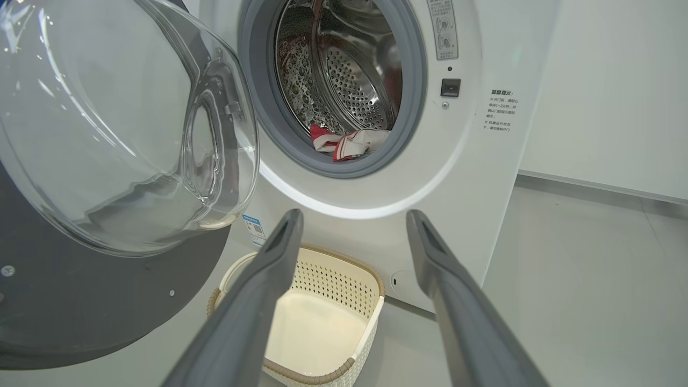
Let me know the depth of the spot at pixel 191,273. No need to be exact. 34 cm.
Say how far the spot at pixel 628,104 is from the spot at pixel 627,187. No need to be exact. 25 cm.
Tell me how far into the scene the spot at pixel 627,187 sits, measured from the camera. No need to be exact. 75 cm.
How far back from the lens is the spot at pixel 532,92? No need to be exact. 27 cm.
